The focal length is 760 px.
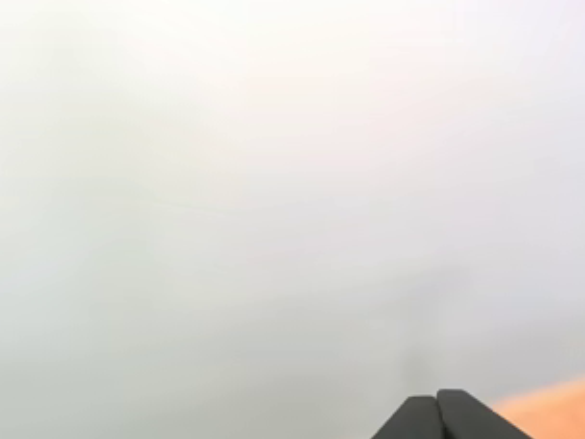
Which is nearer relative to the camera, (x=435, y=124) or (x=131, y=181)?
(x=131, y=181)

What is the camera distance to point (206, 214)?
40.72 inches

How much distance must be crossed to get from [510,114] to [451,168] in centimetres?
13.1

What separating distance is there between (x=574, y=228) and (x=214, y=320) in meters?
0.659

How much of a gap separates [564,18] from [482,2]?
0.529 feet

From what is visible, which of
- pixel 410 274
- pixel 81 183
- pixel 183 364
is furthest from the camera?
pixel 410 274

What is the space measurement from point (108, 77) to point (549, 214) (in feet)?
2.460

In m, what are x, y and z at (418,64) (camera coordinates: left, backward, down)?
(-0.183, -1.103, -0.222)

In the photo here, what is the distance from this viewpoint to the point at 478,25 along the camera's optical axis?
44.29 inches

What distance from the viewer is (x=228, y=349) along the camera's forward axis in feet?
3.590

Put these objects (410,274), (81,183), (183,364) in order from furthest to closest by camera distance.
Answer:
(410,274), (183,364), (81,183)

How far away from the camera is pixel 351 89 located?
3.517 feet

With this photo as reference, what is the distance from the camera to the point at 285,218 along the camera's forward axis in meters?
1.082

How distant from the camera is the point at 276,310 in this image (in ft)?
3.645

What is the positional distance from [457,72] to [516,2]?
0.141 meters

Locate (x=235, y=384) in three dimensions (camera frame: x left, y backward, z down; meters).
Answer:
(0.083, -1.112, 0.243)

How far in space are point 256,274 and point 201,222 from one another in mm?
115

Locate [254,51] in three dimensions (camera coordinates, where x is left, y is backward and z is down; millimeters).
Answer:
(46, -1006, -215)

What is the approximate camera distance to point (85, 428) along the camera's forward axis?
1.035 metres

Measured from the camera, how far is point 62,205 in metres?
0.958

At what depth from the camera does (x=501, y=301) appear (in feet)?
4.204

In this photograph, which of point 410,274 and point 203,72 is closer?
point 203,72
